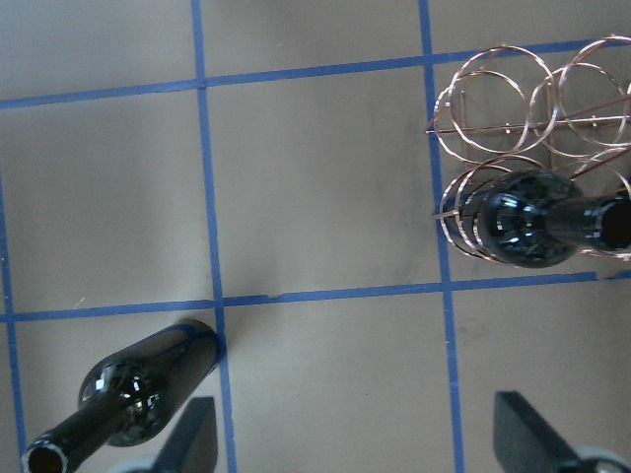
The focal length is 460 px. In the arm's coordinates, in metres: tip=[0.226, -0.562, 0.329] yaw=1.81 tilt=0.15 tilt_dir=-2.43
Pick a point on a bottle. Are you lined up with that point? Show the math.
Bottle: pixel (134, 389)
Going straight down, the gripper lands at: (351, 303)
Gap right in the picture ≈ -0.160 m
Gap up in the picture ≈ -0.044 m
Picture right, in the arm's axes = (cos(yaw), sin(yaw)) = (cos(1.81), sin(1.81)) = (-0.237, 0.972)
Picture up, in the arm's axes = (-sin(yaw), cos(yaw)) = (-0.972, -0.237)
Move = gap right · picture right + gap up · picture up = -0.160 · (-0.237, 0.972) + (-0.044) · (-0.972, -0.237) = (0.081, -0.145) m
Goal = tip + move = (0.226, -0.562) + (0.081, -0.145) = (0.307, -0.707) m
Distance to move = √(0.081² + (-0.145)²) = 0.166 m
Lined up (within 0.02 m)? 0.166 ≥ 0.02, so no
